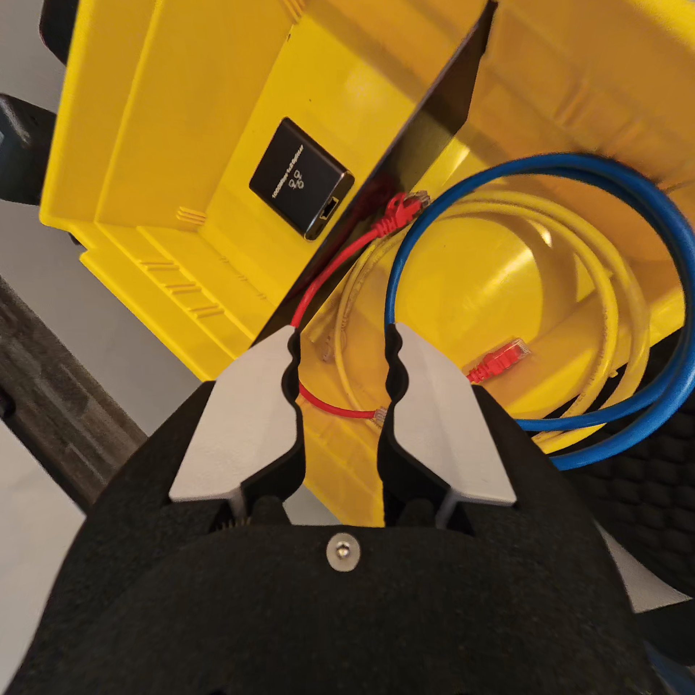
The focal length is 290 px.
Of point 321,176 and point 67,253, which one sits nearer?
point 321,176

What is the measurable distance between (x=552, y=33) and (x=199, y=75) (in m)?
0.18

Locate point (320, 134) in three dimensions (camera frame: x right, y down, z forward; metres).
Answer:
(-0.019, -0.150, 0.205)

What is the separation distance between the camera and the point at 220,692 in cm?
3.6

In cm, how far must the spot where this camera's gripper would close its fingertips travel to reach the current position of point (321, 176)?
11.5

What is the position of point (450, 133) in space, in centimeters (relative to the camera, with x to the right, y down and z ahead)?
(5.9, -12.4, 16.9)

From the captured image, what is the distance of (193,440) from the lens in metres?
0.07

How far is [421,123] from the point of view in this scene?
5.15 inches

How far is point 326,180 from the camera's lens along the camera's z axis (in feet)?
0.63

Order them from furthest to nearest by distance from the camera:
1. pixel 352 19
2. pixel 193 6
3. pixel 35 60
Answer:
1. pixel 35 60
2. pixel 352 19
3. pixel 193 6

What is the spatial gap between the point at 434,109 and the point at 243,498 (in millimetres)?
167

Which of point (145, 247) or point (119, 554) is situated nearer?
point (119, 554)

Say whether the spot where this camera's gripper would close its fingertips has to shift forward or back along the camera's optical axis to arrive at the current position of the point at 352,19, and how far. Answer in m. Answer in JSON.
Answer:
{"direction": "forward", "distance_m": 0.036}

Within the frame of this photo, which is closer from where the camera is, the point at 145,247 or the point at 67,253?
the point at 145,247

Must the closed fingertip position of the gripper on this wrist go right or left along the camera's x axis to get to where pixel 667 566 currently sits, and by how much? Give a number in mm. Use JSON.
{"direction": "right", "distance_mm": 208}

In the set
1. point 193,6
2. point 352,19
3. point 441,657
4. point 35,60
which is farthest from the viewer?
point 35,60

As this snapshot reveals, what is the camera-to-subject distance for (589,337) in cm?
15.3

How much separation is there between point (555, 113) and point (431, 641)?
0.18 metres

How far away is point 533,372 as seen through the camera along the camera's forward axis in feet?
0.57

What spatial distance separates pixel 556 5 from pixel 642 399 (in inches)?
5.78

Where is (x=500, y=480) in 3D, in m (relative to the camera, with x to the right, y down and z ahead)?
(0.034, 0.030, 0.065)

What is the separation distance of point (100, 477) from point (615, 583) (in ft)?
8.20

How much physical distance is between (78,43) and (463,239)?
0.22 metres

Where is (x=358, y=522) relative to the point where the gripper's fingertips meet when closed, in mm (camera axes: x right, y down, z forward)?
(8, 106, 18)

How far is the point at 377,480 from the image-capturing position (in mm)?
189

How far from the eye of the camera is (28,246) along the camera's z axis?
0.34 m

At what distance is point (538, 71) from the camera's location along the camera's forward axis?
11.5 centimetres
